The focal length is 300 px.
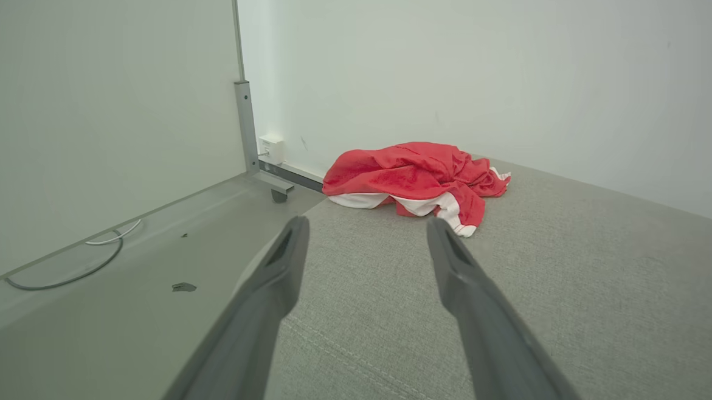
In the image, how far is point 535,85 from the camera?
0.637m

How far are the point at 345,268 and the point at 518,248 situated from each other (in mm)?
183

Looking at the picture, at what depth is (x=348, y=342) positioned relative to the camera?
0.233 meters

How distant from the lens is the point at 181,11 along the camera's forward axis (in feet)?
2.352

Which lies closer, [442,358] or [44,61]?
[442,358]

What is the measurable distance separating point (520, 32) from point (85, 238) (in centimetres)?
110.3

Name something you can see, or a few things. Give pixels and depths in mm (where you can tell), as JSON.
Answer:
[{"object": "cable", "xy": [76, 278]}, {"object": "garment", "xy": [414, 178], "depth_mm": 372}]

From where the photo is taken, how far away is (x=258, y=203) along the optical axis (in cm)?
105.3

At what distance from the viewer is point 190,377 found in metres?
0.055

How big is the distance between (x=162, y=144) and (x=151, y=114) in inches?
3.10

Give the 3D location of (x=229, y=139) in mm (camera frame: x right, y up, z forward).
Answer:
(-390, 188, 913)

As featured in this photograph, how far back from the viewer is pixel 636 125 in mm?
569

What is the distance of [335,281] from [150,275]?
67.0 cm

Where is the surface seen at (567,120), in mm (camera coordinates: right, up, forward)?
(459, 174, 628)

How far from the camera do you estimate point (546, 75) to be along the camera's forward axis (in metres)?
0.621

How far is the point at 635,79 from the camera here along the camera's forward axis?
1.796 feet

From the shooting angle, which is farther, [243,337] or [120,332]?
[120,332]

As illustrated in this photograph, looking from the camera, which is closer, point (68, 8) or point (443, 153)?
point (443, 153)
